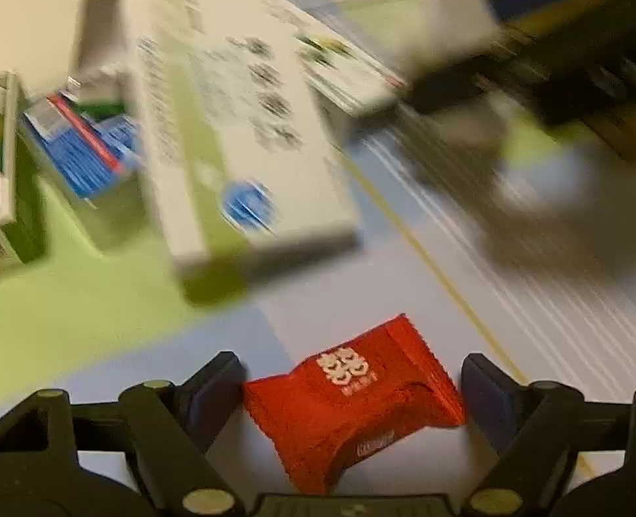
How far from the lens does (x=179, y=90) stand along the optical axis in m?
0.17

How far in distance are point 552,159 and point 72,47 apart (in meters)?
0.30

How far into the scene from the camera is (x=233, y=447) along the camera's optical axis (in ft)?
0.52

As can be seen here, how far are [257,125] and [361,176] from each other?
2.63 inches

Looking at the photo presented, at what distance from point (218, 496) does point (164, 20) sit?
17.5 centimetres

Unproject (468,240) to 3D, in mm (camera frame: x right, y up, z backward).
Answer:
(67, 8, -214)

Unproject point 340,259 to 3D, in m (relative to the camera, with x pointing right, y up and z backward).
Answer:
(0.009, 0.000, -0.204)

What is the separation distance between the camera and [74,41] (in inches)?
10.62

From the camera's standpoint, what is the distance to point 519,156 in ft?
0.81

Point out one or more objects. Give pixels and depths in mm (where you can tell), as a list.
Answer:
- red candy packet (357, 403): 147 mm
- blue packet (86, 146)
- checked tablecloth (33, 324): 176 mm

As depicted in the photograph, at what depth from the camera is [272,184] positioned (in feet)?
0.57

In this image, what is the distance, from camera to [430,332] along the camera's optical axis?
189 mm

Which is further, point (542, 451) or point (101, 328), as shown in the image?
point (101, 328)

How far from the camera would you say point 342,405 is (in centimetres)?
14.7

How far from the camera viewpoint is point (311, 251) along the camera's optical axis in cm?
20.4

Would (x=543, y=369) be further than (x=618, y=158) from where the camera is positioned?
No

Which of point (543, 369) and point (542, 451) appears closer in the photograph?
point (542, 451)

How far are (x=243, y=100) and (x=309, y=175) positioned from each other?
1.52 inches
